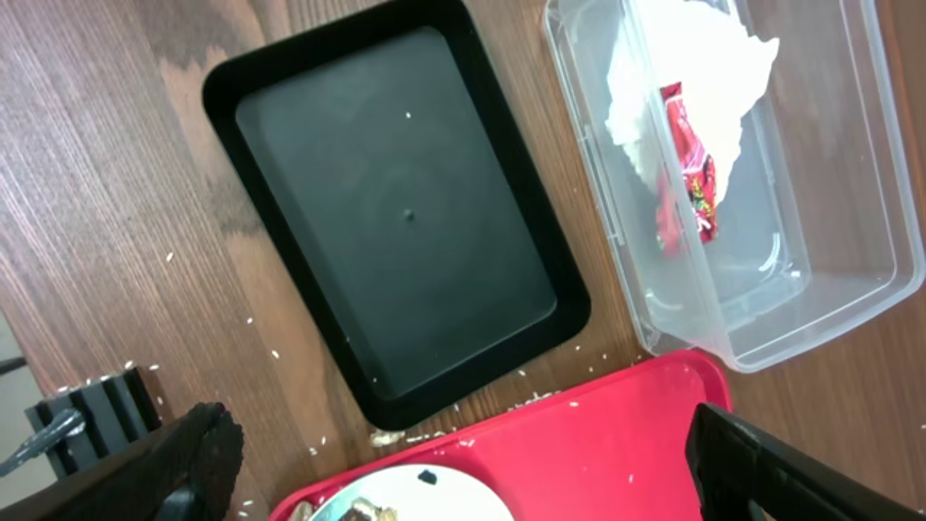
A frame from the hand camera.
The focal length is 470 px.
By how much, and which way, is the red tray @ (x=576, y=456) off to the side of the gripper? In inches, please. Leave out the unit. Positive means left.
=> -3.8
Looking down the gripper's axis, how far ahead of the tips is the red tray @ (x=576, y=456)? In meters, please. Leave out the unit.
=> 0.216
